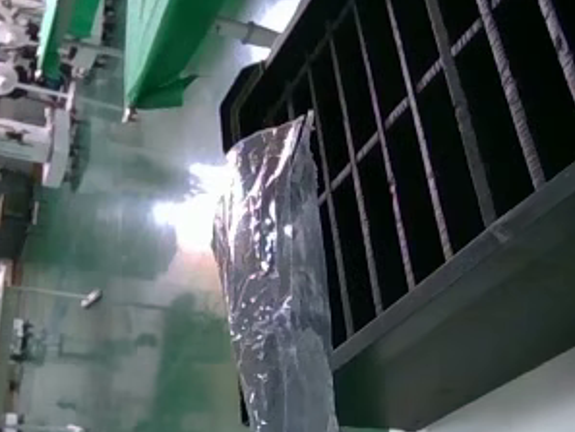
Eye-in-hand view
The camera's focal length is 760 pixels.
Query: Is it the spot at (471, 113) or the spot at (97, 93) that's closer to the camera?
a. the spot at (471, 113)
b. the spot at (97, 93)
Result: a
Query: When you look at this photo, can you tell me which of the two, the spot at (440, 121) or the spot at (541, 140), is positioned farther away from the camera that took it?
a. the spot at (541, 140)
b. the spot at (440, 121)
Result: b
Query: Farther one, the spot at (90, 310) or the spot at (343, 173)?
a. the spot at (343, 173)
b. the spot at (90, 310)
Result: b
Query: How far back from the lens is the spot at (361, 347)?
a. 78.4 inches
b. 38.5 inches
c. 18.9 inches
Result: c
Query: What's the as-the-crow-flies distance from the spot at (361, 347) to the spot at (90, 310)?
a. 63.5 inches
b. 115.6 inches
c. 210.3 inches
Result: c
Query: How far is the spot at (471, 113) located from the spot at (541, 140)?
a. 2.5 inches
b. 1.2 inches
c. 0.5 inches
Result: a
